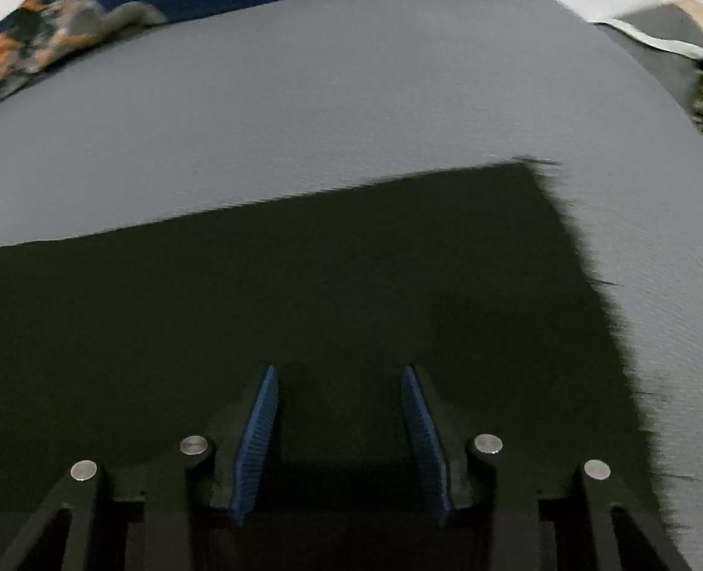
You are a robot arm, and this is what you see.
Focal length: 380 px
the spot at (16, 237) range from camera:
18 cm.
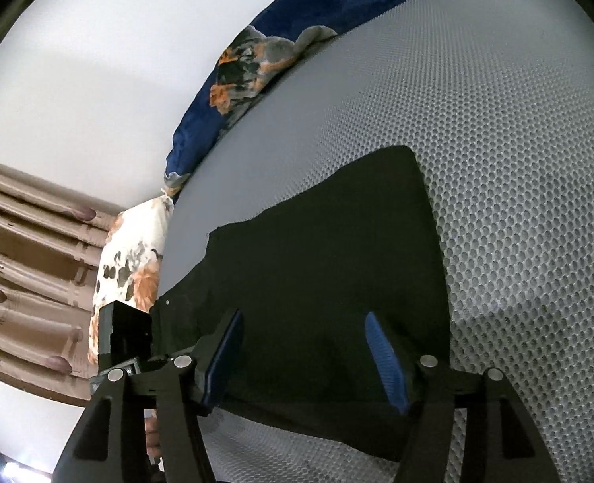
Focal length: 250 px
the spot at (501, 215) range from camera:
11 cm.
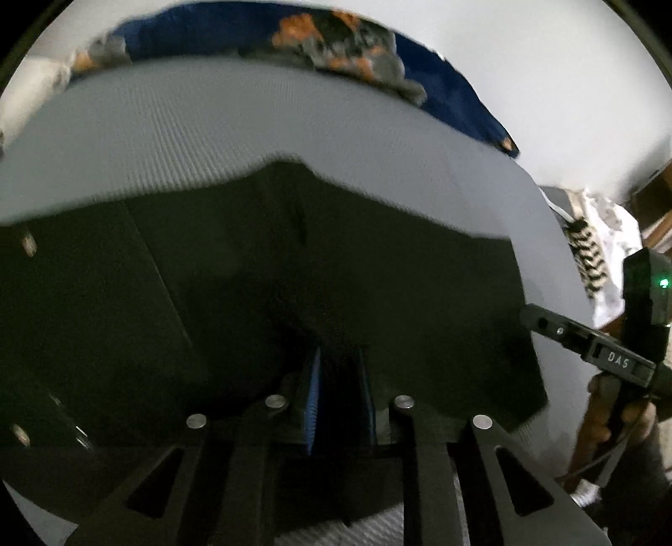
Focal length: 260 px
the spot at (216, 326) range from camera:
13 cm.
